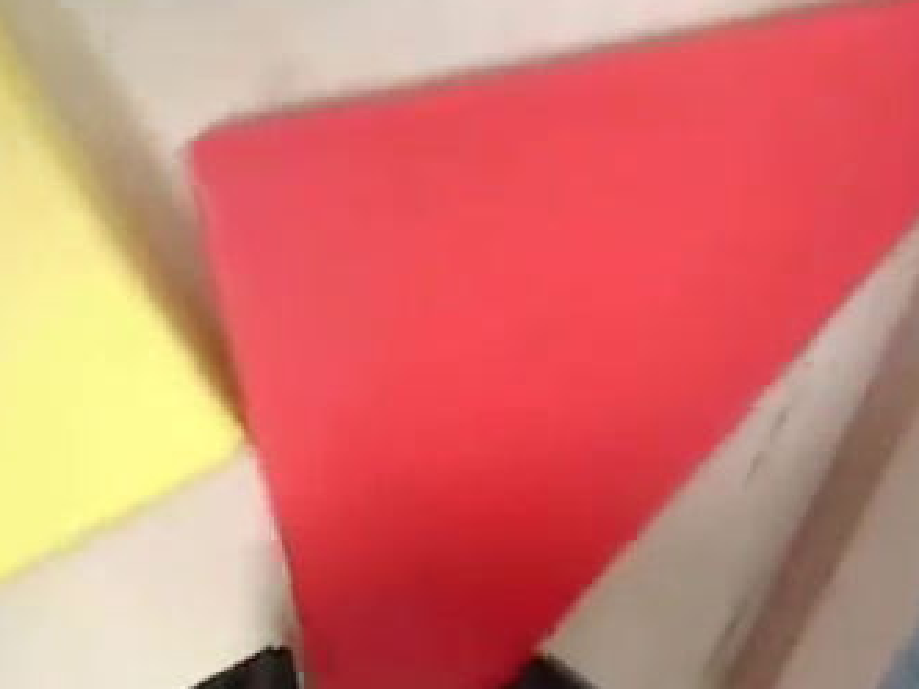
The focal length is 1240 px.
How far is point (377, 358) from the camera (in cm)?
10.6
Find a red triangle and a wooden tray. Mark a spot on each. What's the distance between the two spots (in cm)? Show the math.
Red triangle: pixel (516, 289), depth ≈ 10.4 cm
Wooden tray: pixel (748, 626), depth ≈ 12.1 cm
Offset in the image plane ≈ 3.8 cm
Depth offset = 12.1 - 10.4 = 1.7 cm
Total distance = sqrt(offset in the image plane^2 + depth offset^2) = sqrt(3.8^2 + 1.7^2) = 4.2 cm
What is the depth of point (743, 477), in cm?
11.4
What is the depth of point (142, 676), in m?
0.124
